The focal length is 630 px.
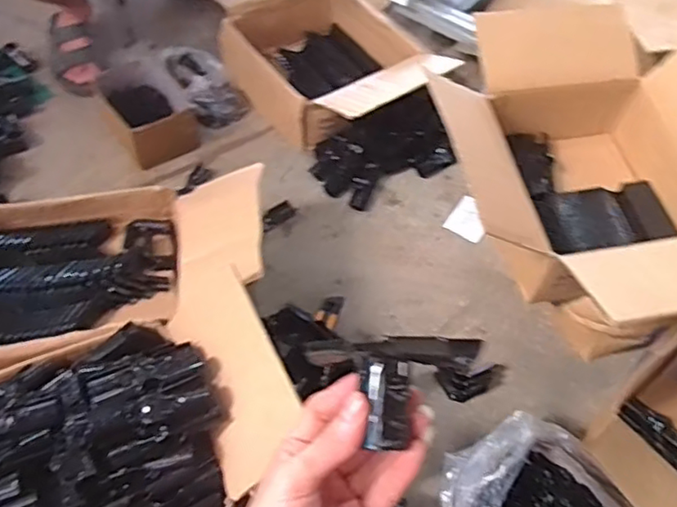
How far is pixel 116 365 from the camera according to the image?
77.9cm

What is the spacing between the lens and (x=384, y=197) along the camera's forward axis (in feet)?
3.95

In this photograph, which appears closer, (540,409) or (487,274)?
(540,409)

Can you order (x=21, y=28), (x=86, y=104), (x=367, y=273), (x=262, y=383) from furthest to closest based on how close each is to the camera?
1. (x=21, y=28)
2. (x=86, y=104)
3. (x=367, y=273)
4. (x=262, y=383)

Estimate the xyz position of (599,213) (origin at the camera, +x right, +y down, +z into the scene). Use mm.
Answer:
(431, -66, 1021)

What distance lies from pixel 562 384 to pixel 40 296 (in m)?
0.83

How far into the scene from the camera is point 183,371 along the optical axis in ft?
2.52

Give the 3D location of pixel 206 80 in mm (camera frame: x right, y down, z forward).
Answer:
(-277, -365, 1331)

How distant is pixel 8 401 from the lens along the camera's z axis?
724 mm

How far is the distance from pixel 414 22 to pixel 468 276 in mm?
710

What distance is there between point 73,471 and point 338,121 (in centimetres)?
80.0

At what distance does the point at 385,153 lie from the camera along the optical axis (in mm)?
1213

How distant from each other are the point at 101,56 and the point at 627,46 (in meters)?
1.10

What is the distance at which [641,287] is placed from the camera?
2.510ft

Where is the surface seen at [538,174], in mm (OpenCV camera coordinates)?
(348, -137, 1080)

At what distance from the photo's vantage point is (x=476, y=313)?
3.449 ft

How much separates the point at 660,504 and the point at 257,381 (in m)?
0.49

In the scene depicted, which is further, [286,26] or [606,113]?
[286,26]

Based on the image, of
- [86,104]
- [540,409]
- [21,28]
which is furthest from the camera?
[21,28]

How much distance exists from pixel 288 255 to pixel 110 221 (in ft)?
1.00

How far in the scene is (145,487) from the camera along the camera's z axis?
716 millimetres

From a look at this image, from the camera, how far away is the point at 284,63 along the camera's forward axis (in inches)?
57.51

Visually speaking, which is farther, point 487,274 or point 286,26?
point 286,26
